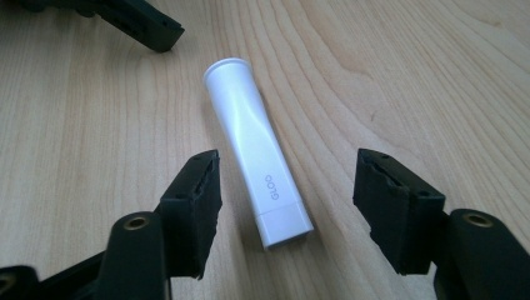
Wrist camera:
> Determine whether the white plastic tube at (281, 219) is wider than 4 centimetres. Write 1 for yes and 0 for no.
0
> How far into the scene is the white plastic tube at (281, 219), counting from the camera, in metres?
About 0.101 metres from the camera.
